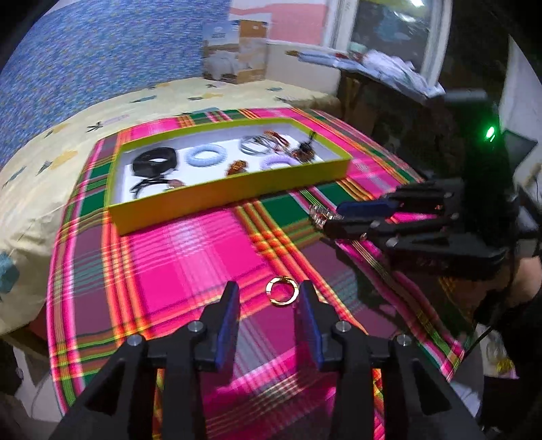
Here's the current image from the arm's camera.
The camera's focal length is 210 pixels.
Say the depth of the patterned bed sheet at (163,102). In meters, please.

About 0.766 meters.

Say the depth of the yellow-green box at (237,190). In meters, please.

About 0.189 meters.

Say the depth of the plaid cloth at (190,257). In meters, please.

About 0.153 meters.

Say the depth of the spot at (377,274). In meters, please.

About 0.164 meters.

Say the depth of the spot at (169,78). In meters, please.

About 1.070 meters.

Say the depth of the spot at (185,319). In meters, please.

About 0.121 meters.

